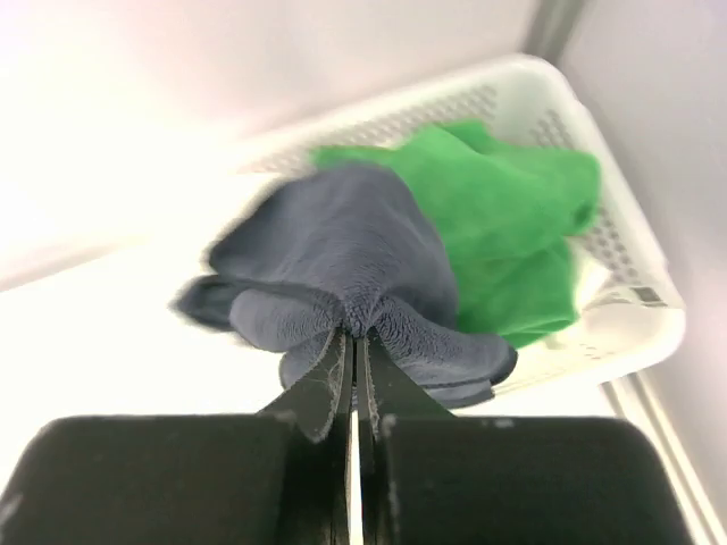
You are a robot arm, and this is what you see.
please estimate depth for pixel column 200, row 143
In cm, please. It's 38.5 centimetres away.
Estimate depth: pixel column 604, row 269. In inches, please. Close to 13.5 inches.
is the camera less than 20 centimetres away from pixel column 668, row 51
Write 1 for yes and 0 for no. 0
